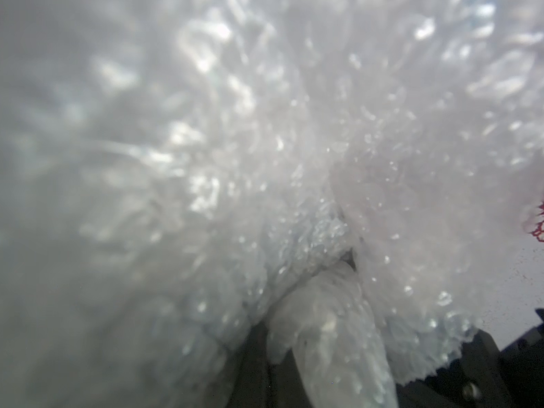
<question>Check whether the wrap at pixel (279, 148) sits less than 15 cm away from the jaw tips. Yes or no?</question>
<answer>yes</answer>
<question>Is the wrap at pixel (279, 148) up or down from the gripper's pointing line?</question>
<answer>up</answer>
